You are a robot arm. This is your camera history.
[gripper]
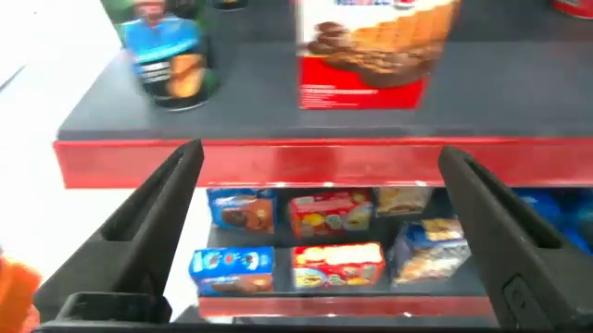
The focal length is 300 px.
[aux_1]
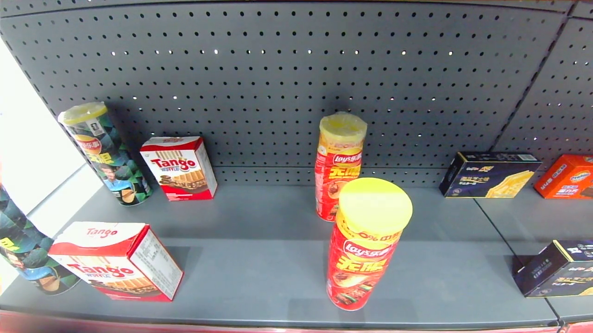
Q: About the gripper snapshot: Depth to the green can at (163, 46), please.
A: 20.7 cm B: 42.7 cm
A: A
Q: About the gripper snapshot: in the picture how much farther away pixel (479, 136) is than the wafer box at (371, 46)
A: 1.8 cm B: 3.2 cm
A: B
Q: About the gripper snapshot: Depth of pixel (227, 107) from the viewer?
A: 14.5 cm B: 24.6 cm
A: B
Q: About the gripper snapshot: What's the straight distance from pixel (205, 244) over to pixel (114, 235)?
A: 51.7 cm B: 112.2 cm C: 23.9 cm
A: A
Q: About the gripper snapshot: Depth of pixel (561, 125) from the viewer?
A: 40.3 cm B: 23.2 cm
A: B
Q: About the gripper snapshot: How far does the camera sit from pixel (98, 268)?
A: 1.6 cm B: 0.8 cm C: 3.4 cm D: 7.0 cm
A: D
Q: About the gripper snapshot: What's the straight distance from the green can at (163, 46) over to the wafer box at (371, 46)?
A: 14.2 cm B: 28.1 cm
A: A
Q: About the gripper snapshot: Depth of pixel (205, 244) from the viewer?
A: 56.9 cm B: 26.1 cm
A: A
